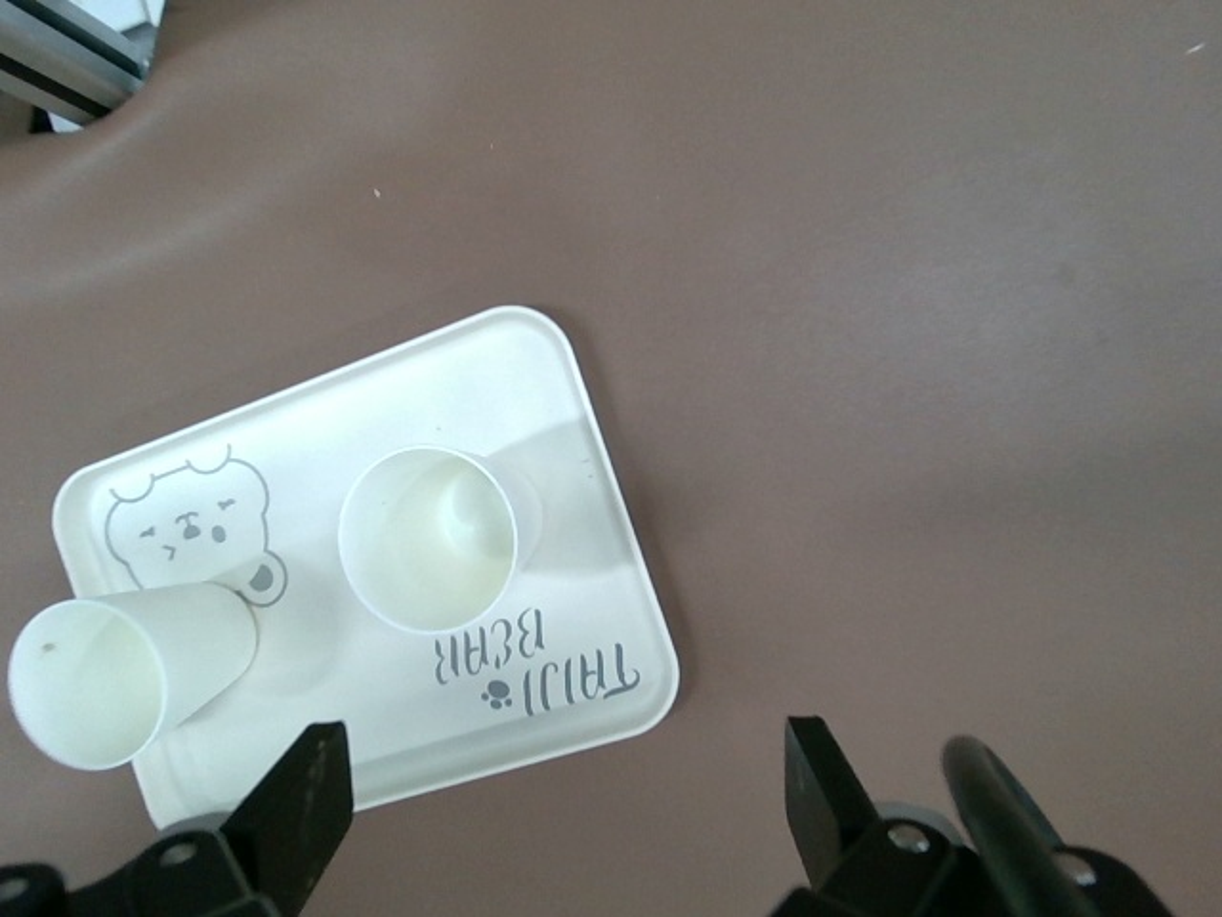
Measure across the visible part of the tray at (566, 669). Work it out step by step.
Real size ~ 22.4 cm
Edges: (294, 386), (431, 790)
Apparent size = sqrt((431 - 294)**2 + (790 - 386)**2) = 427 px
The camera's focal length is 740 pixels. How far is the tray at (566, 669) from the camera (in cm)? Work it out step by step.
Distance = focal length * real size / apparent size = 740 * 22.4 / 427 = 38.8 cm
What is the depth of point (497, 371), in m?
0.375
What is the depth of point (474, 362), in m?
0.376
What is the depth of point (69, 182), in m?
0.406
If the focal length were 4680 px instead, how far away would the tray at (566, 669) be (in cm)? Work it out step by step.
Distance = focal length * real size / apparent size = 4680 * 22.4 / 427 = 245.5 cm
